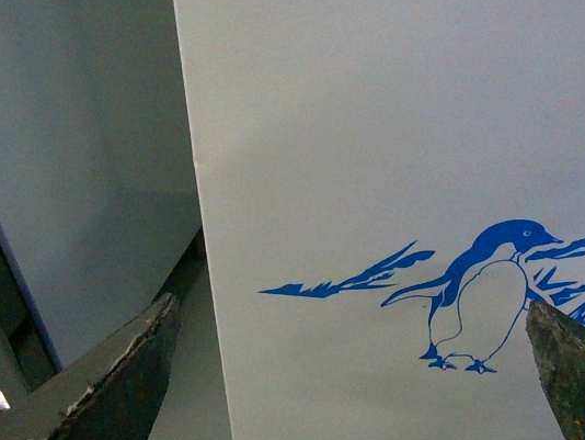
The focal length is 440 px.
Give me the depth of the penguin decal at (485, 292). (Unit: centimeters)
Somewhere near 26.7 cm.
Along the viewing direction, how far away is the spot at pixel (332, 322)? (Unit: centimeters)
It's roughly 30.3 cm from the lens.
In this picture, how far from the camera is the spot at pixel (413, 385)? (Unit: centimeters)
32.3 cm, roughly.
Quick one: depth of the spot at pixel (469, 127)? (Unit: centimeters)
That's 21.4 cm.
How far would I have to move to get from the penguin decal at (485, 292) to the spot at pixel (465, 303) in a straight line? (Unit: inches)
Somewhere around 0.6 in.
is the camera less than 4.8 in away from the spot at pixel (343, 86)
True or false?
False.
